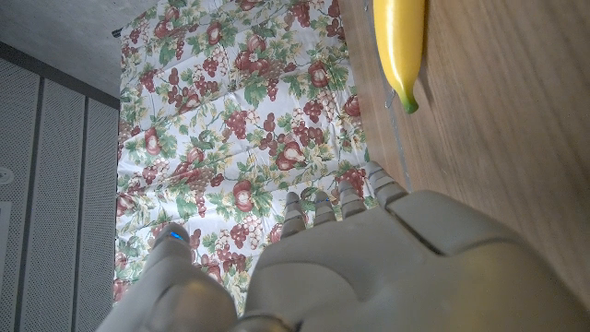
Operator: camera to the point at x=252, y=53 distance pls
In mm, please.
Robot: 725 millimetres
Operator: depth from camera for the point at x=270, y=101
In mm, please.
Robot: 661 millimetres
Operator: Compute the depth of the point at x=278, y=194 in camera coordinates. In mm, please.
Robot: 578 millimetres
